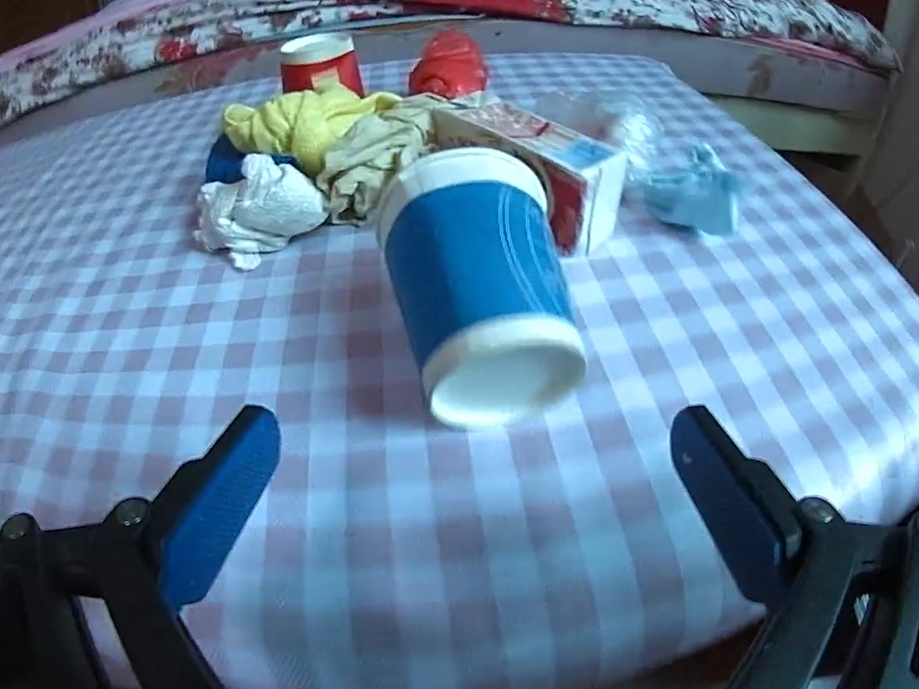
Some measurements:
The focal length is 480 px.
<question>How far into the scene is the red wrapper, counting from the camera?</question>
<answer>306 mm</answer>
<question>Okay, the blue paper cup seen at (482,274) versus the checked table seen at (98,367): which one's closer to the camera?</question>
<answer>the blue paper cup</answer>
<question>How far should the jaws open to grab the blue paper cup seen at (482,274)?</question>
<answer>56 mm</answer>
<question>How big is the blue paper cup seen at (482,274) along its longest side?</question>
<answer>102 mm</answer>
<question>When you look at this photo, can you tell me which of the two, the red-and-white carton or the red cup seen at (321,63), is positioned farther away from the camera that took it?</question>
<answer>the red cup</answer>
